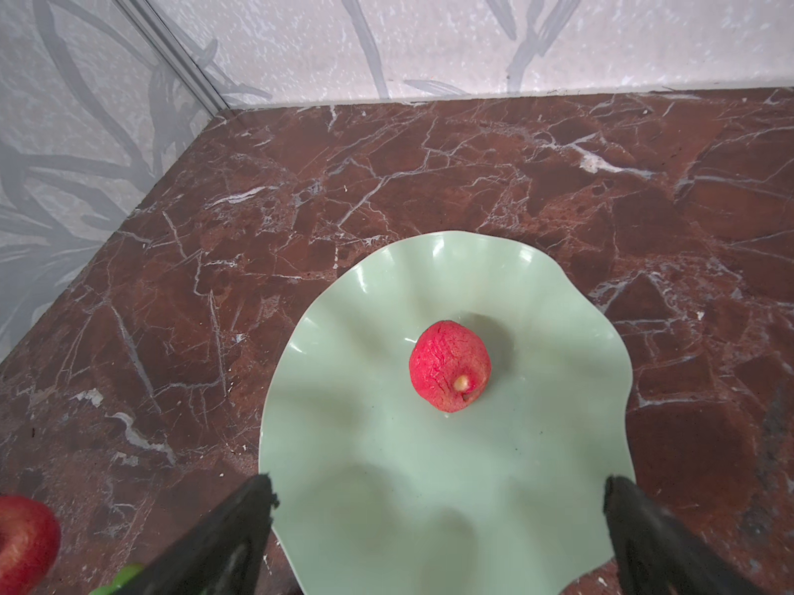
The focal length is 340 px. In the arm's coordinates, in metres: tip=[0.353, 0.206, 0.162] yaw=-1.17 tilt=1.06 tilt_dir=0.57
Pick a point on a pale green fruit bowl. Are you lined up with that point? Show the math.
Pale green fruit bowl: at (430, 503)
Spot straight below the gripper: (496, 510)
Gap right in the image: about -0.044 m
Gap up in the image: about 0.006 m
Image right, in the arm's axes = (cos(yaw), sin(yaw)) = (cos(-1.17), sin(-1.17)) = (0.390, -0.921)
Image up, in the arm's axes = (-sin(yaw), cos(yaw)) = (0.921, 0.390)
Move = gap right * image right + gap up * image up = -0.044 * (0.390, -0.921) + 0.006 * (0.921, 0.390) = (-0.012, 0.043) m
New position = tip + move = (0.353, 0.206) + (-0.012, 0.043) = (0.341, 0.249) m
Length of the move = sqrt((-0.012)^2 + 0.043^2) = 0.045 m
Lined up (within 0.02 m)? 0.045 >= 0.02, so no
